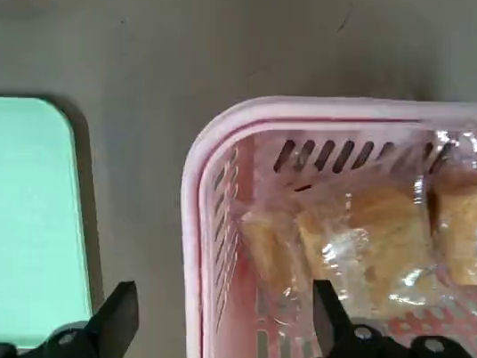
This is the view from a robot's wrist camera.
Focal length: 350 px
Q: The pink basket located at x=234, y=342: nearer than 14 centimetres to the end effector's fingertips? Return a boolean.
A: True
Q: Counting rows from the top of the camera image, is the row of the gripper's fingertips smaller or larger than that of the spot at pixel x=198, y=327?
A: Smaller
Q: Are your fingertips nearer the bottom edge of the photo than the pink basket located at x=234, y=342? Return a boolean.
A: False
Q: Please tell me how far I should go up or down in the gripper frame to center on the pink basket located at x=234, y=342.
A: Down by 7.8 centimetres
